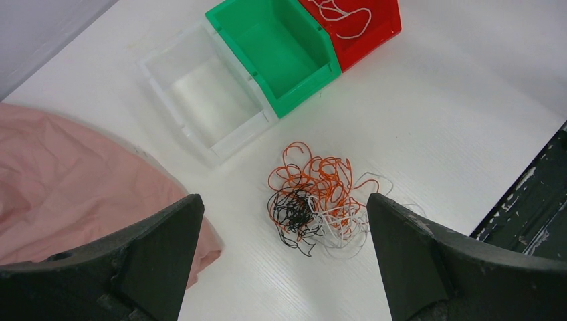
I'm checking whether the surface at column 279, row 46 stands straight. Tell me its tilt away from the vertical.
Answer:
89°
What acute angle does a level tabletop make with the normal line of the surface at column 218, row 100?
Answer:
90°
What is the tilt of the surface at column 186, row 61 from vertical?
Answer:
1°
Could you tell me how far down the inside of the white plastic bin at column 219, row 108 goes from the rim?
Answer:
76 mm
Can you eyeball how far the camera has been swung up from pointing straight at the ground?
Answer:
12°
